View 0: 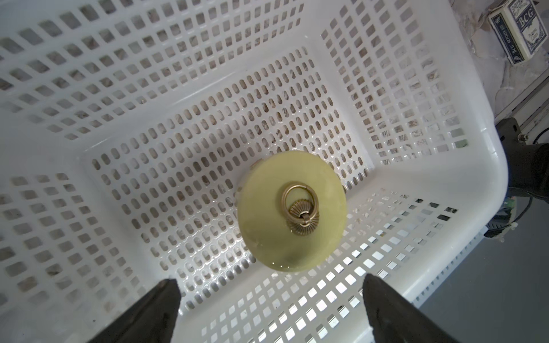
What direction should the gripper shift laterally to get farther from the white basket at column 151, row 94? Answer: Right
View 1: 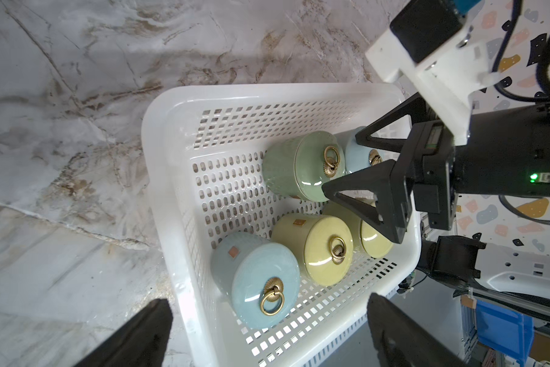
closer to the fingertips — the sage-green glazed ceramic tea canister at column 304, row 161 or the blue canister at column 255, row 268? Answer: The blue canister
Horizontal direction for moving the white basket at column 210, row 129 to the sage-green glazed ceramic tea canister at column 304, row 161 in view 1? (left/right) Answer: Right
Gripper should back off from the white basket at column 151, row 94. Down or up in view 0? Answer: Down
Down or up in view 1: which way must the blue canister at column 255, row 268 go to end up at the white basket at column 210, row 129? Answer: Up
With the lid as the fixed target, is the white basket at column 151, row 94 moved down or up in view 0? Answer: Down
